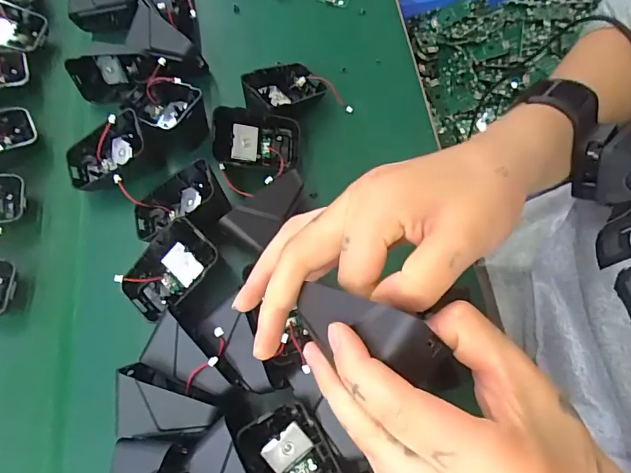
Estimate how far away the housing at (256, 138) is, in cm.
36.1
